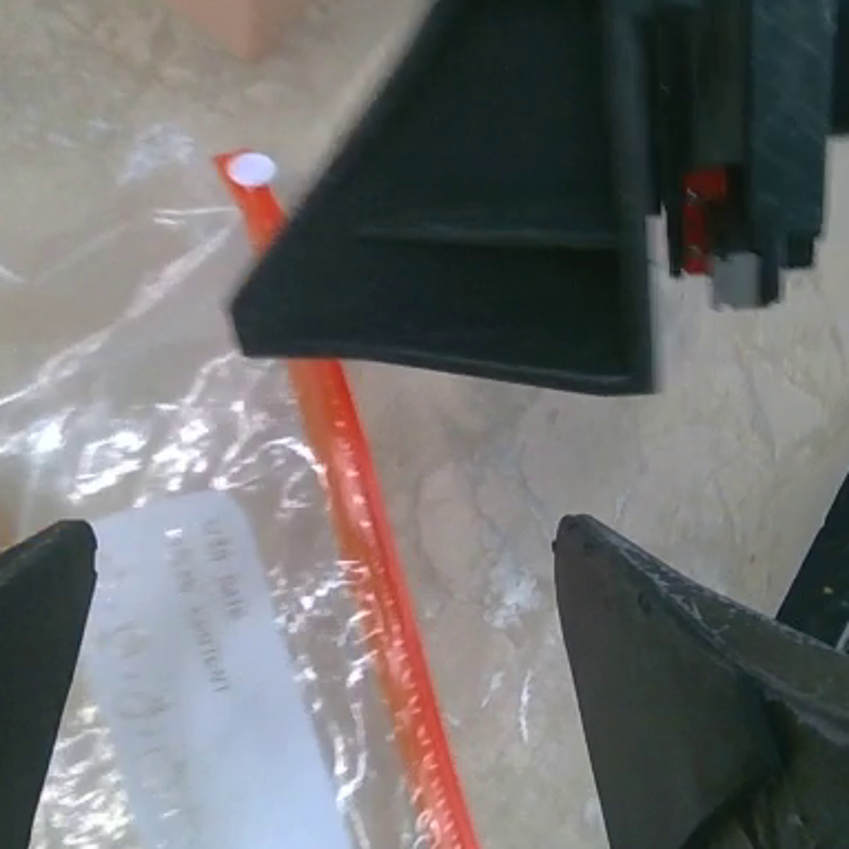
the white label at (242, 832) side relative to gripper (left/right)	Left
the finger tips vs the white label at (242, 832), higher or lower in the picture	Higher
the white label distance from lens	23 centimetres
